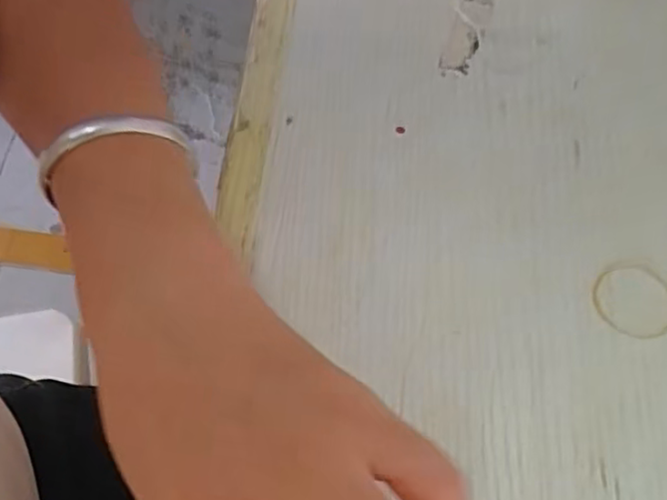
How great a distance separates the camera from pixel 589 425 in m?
0.26

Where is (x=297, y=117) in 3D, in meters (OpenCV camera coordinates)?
(-0.019, -0.064, 0.327)

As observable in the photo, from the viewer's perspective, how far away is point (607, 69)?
373mm

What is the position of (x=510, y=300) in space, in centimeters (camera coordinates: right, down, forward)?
(7.4, 2.2, 28.9)

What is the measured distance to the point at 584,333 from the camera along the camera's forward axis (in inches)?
11.03

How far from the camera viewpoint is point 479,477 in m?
0.24

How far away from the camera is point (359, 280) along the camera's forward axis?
0.940 ft

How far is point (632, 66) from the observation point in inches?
14.94

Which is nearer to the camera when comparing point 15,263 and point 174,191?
point 174,191

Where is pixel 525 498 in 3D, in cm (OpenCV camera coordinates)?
(7.0, 9.1, 24.0)

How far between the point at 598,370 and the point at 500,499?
0.07 meters

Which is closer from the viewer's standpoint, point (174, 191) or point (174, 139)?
point (174, 191)

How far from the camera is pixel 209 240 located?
19.5 cm

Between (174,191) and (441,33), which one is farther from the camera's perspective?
(441,33)

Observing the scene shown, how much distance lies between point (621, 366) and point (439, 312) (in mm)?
73

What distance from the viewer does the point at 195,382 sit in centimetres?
16.9

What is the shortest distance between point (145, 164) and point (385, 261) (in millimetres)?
124

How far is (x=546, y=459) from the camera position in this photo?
0.25 meters

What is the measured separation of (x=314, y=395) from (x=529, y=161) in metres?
0.20

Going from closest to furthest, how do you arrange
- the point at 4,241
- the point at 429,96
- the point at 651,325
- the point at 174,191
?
the point at 174,191 → the point at 651,325 → the point at 429,96 → the point at 4,241

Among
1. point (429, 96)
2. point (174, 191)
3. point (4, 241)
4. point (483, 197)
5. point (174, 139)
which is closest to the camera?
point (174, 191)

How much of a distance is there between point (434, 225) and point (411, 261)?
0.02 m

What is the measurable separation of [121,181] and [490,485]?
169 mm
